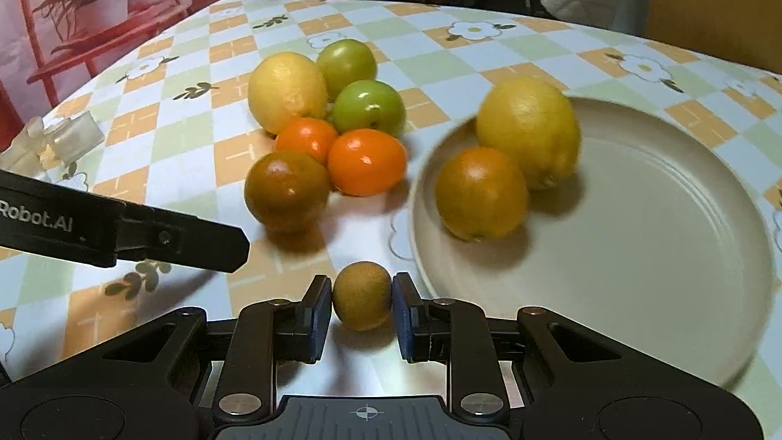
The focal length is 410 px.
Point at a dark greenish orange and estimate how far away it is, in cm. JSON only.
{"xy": [287, 190], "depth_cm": 19.8}
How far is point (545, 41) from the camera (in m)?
0.36
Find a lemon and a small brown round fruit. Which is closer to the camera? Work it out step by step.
Lemon: at (287, 91), depth ≈ 25.2 cm
Small brown round fruit: at (363, 295), depth ≈ 13.6 cm
Comparison: 13.6 < 25.2
Closer: small brown round fruit
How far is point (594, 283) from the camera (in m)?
0.17
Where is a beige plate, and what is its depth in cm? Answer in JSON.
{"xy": [656, 243], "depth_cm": 17.0}
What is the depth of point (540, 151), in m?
0.18
